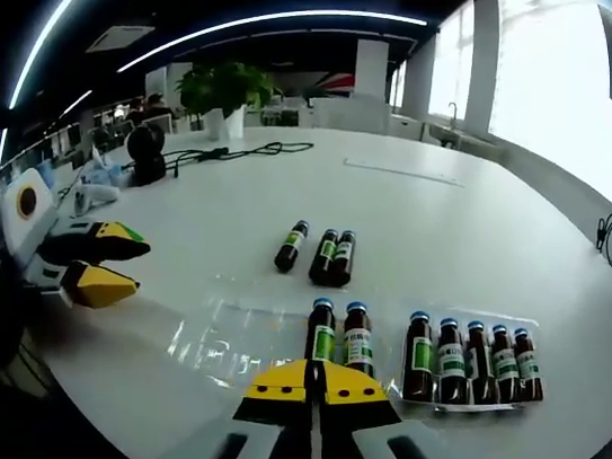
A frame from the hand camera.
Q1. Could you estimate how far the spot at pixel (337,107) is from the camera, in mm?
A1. The spot at pixel (337,107) lies at roughly 1392 millimeters from the camera.

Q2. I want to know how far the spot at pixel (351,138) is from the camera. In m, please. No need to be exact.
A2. The distance from the camera to the spot at pixel (351,138) is 0.85 meters.

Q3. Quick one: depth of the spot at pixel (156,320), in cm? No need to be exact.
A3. In this image, the depth of the spot at pixel (156,320) is roughly 16 centimeters.

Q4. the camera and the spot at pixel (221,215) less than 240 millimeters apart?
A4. Nope

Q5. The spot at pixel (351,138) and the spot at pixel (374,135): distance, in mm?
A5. The actual distance between the spot at pixel (351,138) and the spot at pixel (374,135) is close to 168 millimeters.

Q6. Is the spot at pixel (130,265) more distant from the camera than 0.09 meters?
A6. Yep

